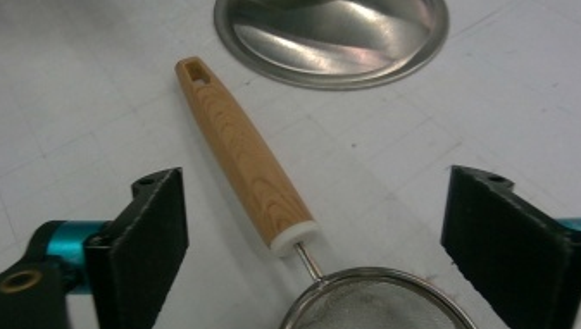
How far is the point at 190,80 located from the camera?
0.19 meters

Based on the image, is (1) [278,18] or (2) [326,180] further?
(1) [278,18]

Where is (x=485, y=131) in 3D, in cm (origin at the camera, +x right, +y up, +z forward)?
(9.6, 1.6, 19.0)

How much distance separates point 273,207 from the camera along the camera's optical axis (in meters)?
0.14

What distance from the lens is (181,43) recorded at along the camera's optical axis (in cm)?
22.7

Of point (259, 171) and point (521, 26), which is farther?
point (521, 26)

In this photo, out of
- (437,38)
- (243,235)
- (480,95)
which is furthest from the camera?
(437,38)

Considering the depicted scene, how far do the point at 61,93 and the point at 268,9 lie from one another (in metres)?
0.13

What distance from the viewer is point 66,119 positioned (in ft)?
0.63

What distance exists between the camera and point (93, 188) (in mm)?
168

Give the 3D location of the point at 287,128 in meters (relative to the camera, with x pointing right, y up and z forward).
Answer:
(-0.002, 0.018, 0.189)

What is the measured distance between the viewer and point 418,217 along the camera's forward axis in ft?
0.53

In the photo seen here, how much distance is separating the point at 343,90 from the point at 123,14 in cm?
15.5

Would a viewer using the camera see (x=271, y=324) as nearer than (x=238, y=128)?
Yes

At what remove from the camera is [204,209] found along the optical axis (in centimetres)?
16.3

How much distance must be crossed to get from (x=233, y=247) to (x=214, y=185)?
0.105ft

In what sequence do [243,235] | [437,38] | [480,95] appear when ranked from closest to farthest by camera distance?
[243,235]
[480,95]
[437,38]

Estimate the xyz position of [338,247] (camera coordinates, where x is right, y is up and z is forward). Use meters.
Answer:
(0.020, -0.034, 0.154)

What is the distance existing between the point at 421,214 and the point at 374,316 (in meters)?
0.05

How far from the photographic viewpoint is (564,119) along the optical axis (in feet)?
0.64

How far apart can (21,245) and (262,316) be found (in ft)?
0.35

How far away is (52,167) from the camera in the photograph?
17.4cm

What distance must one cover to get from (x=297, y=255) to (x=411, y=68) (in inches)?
4.94
